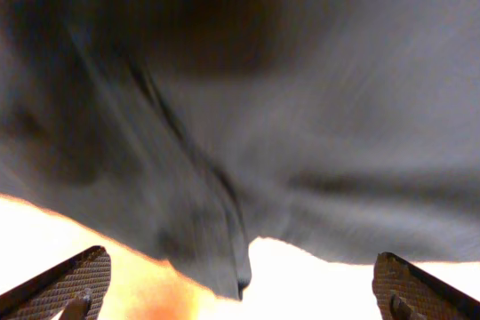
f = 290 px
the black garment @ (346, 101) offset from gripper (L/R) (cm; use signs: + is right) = 5
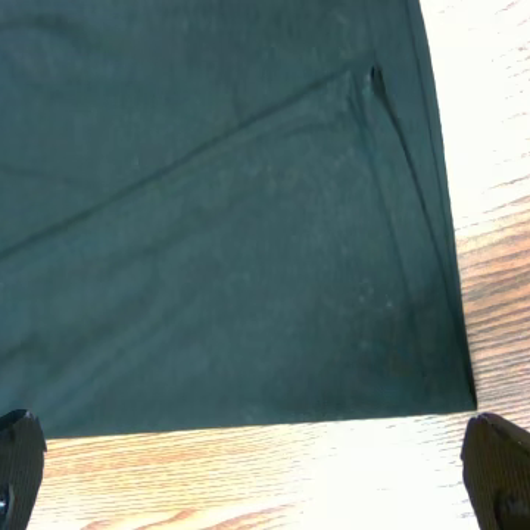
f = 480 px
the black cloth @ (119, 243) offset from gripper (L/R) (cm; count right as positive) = -8
